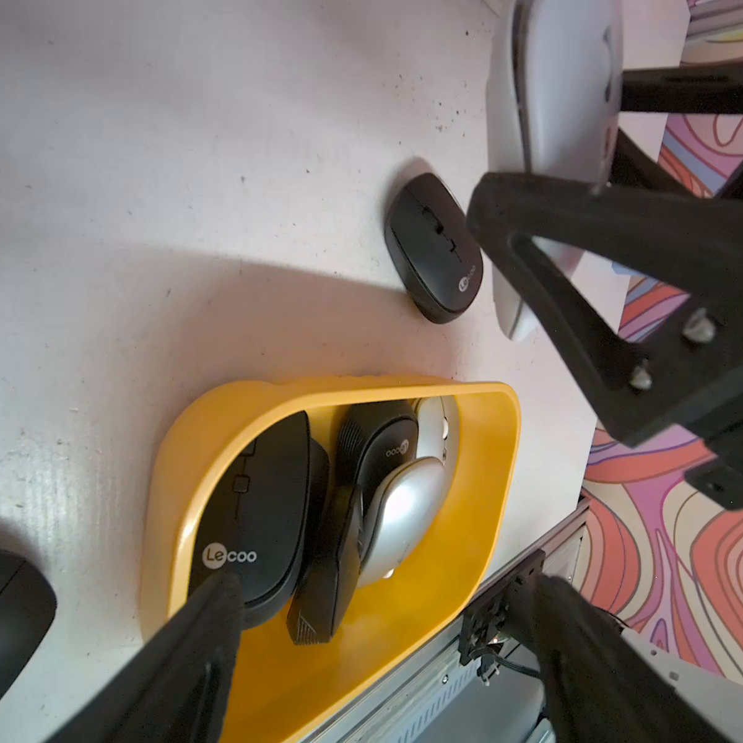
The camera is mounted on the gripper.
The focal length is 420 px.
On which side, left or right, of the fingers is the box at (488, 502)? right
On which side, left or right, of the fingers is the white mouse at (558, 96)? right
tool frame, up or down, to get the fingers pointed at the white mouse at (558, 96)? up
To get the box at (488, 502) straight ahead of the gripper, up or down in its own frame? down
